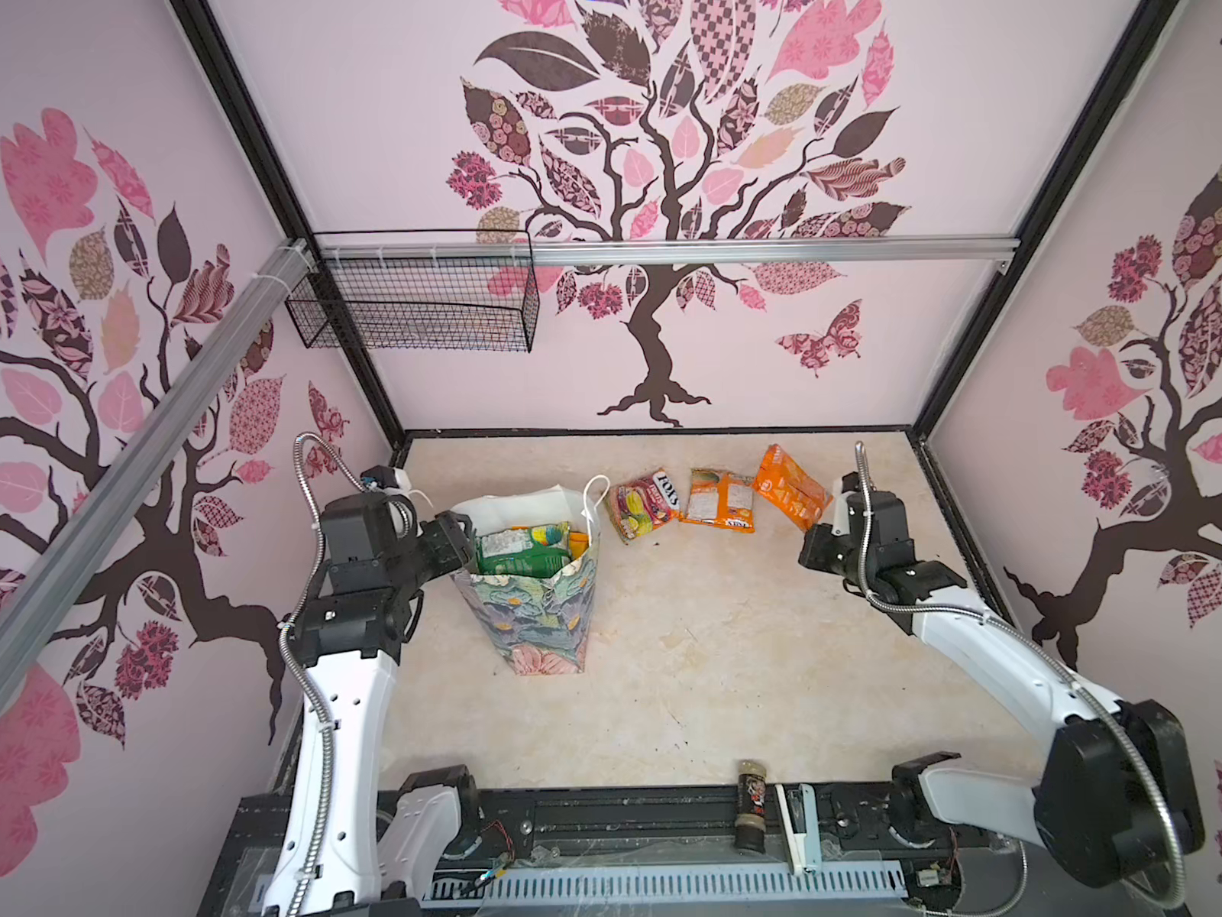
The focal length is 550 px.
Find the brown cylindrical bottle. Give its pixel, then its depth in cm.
(750, 823), 73.3 cm
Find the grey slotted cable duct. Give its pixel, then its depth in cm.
(641, 884), 71.3 cm
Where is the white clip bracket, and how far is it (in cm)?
(806, 853), 70.7 cm
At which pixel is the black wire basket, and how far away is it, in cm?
(393, 287), 96.1 cm
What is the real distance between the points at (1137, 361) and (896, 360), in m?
0.45
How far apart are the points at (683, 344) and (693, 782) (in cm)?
78.5
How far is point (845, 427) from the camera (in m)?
1.25
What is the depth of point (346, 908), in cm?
37.2
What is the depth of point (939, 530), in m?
1.07
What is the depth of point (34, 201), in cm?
51.5
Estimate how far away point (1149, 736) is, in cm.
43.8
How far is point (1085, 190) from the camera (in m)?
0.85
